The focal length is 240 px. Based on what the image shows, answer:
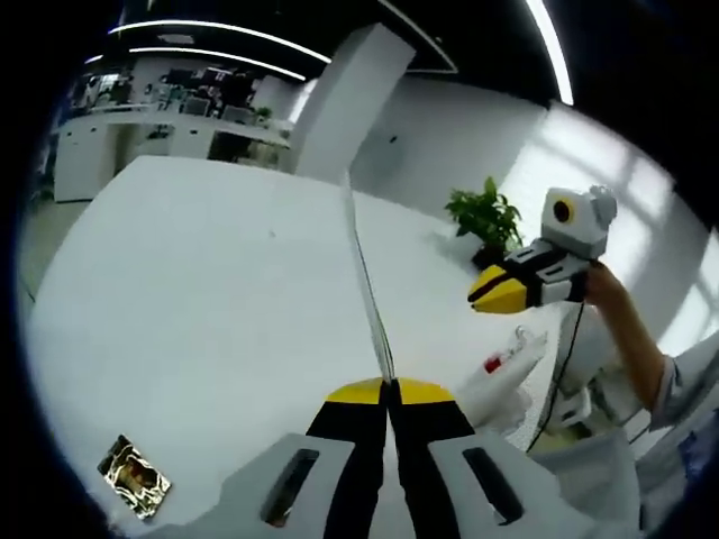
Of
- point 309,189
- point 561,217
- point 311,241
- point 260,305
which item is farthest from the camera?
point 309,189

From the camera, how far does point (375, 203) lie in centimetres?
112.9

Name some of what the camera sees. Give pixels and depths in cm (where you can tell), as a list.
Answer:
- white bench (192, 292): 23.6 cm
- flat pouch (365, 281)
- green plant (485, 213): 94.6 cm

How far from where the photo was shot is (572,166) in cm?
166.6

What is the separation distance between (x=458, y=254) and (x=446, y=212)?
1.723 metres

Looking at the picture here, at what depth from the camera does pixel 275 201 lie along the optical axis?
1.950 feet

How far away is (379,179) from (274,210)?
2780 millimetres

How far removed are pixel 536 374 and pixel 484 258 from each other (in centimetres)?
65.7

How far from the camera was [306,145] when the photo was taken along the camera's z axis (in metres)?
2.172

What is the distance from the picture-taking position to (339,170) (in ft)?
8.806

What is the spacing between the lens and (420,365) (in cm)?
34.1

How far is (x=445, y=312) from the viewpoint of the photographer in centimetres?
52.1

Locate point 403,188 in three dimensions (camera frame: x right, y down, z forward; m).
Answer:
(0.270, -1.125, 2.864)

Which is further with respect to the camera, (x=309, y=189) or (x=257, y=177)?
(x=309, y=189)

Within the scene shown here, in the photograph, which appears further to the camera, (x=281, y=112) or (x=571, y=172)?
(x=281, y=112)

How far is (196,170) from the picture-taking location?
524 mm

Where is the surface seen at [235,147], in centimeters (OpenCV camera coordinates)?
(-174.7, -153.5, 211.6)

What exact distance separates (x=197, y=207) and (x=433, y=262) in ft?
2.298
